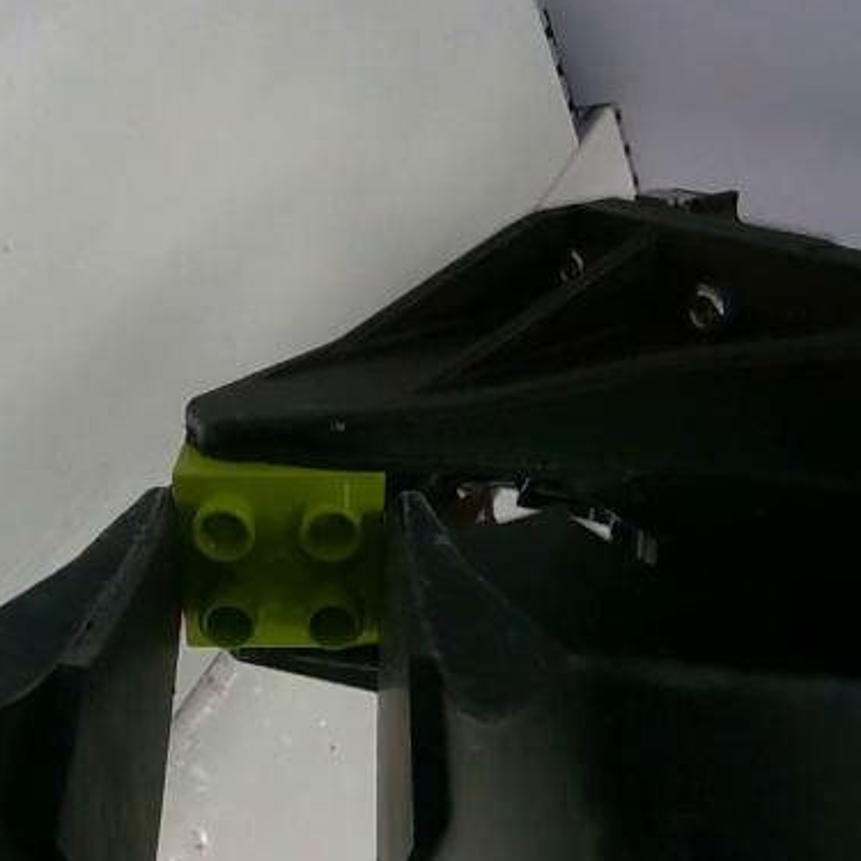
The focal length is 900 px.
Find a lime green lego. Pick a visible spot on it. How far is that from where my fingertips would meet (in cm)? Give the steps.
Where the fingertips would meet: pixel (267, 513), depth ≈ 14.9 cm
Lime green lego: pixel (288, 568), depth ≈ 13.3 cm
Forward = object depth − fingertip depth = 13.3 − 14.9 = -1.6 cm
Right of the fingertips ≈ 0.4 cm
Down from the fingertips ≈ 0.6 cm
Straight-line distance = √(forward² + right² + down²) = √((-1.6)² + 0.4² + 0.6²) = 1.8 cm
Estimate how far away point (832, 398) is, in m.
0.104
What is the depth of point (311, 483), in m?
0.131
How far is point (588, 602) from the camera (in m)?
0.156
